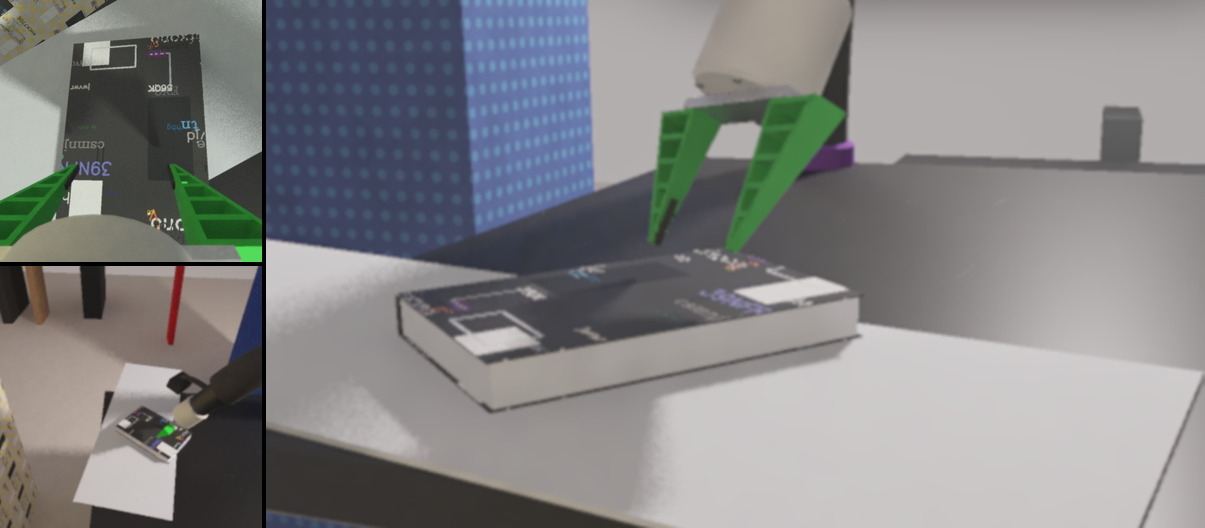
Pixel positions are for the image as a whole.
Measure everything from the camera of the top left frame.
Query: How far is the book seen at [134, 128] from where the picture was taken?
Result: 15.9 centimeters.
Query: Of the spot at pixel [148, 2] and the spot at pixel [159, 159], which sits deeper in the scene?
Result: The spot at pixel [148, 2].
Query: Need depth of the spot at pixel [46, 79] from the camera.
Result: 21.1 centimeters.
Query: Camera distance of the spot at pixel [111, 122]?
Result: 16.4 centimeters.
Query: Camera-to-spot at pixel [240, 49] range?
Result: 17.8 centimeters.
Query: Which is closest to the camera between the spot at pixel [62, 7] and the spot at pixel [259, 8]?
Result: The spot at pixel [259, 8].
